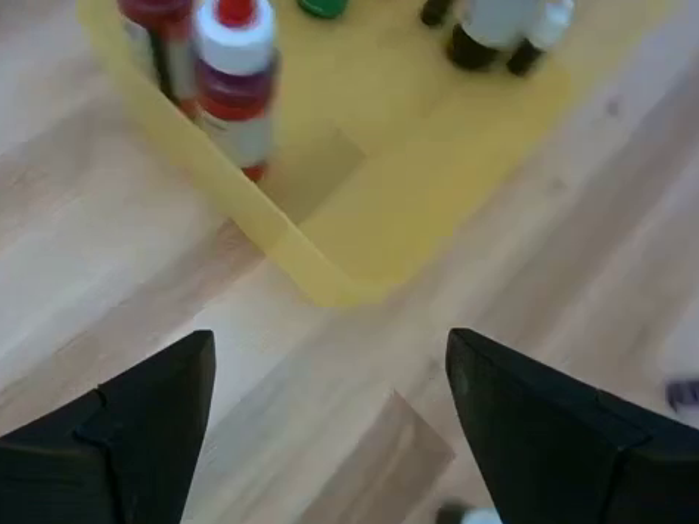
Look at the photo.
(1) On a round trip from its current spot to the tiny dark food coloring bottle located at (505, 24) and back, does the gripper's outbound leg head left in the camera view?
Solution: no
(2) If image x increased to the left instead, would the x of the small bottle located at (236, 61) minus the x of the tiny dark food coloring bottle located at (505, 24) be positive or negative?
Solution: positive
